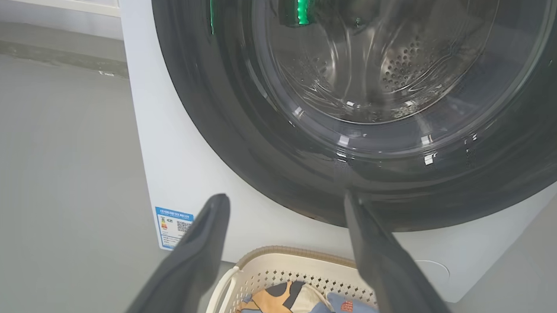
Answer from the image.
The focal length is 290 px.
Tell me if point x=374, y=75 is beyond 26 cm from the camera.
yes
How much distance separates the camera from point x=535, y=120?
27.5 cm from the camera.
camera distance: point x=251, y=92 less than the white box-shaped front-loading washer at x=176, y=178?
yes
the depth at point x=394, y=144?
The depth is 36.9 cm.
Give me the depth of point x=250, y=247.
Roughly 51.3 cm.
